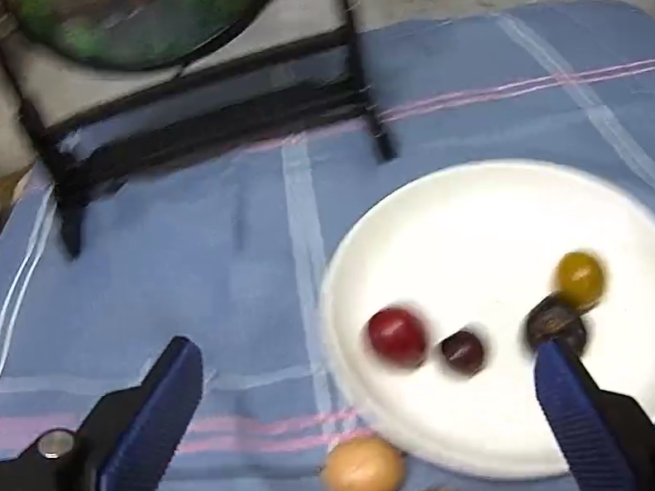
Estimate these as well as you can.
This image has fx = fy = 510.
1. Please tell me the depth of the blue striped cloth as seen from the camera. Report lengths in inches. Number only.
16.6
2. I'm about to grab the red fruit near <396, 332>. How wide is it, in inches? Number only.
1.6
3. The red fruit near <396, 332> is how far from the camera, in inches? Number only.
11.7
4. Depth to the white plate, please. Report lengths in inches. Number only.
15.2
